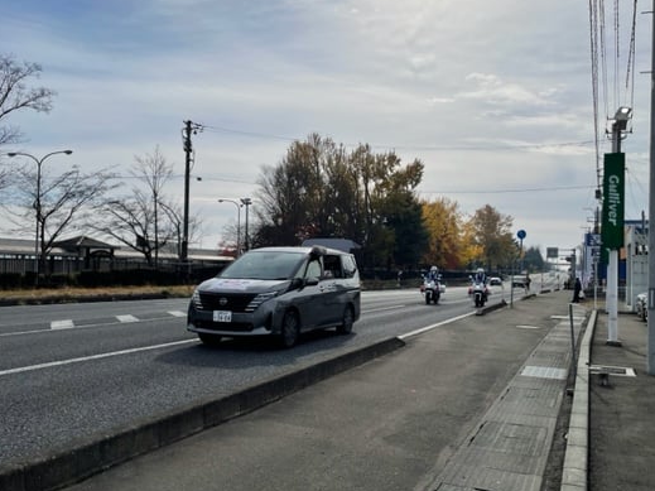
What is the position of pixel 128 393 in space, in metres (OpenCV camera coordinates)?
(-2.29, 1.70, 7.16)

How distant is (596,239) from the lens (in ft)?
93.7

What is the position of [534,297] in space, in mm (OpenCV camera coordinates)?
(13235, 3306, 38658)

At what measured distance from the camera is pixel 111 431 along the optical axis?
4.87 m

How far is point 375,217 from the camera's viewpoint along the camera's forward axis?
6601 centimetres

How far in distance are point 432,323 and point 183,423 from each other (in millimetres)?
12898

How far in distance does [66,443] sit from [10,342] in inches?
280

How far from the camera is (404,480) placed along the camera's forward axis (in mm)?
4642

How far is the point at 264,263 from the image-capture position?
11623 millimetres

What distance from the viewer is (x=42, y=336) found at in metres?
11.7

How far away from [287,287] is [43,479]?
22.3ft

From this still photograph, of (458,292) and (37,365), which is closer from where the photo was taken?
(37,365)

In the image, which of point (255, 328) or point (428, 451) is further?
point (255, 328)

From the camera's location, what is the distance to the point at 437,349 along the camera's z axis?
12215 mm

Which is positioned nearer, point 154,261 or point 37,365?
point 37,365

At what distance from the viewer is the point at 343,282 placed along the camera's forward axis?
13.4 meters

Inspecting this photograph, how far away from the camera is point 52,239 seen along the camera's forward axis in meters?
43.4

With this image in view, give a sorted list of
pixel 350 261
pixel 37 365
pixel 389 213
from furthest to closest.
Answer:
pixel 389 213 → pixel 350 261 → pixel 37 365

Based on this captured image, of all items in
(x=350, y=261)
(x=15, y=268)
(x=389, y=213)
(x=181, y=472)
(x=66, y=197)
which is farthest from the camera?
(x=389, y=213)

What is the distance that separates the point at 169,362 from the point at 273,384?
2.78 meters

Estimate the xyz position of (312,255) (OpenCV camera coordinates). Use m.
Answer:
(-0.29, 0.20, 12.05)

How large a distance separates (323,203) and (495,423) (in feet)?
188

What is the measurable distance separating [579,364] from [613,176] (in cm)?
500
